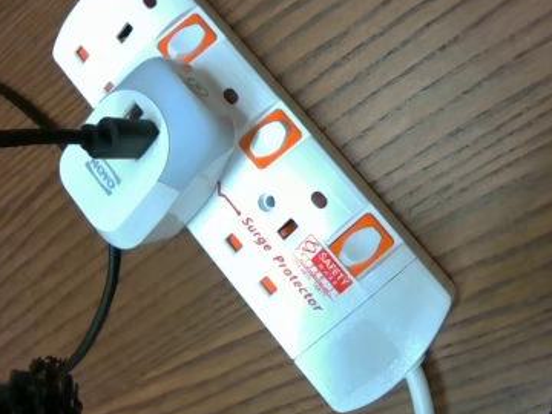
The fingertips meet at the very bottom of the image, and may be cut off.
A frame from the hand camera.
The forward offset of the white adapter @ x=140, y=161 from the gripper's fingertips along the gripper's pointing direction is 0.091 m.
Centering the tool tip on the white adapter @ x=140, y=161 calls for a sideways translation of 0.065 m left.
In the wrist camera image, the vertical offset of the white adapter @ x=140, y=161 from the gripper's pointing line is 0.016 m up.
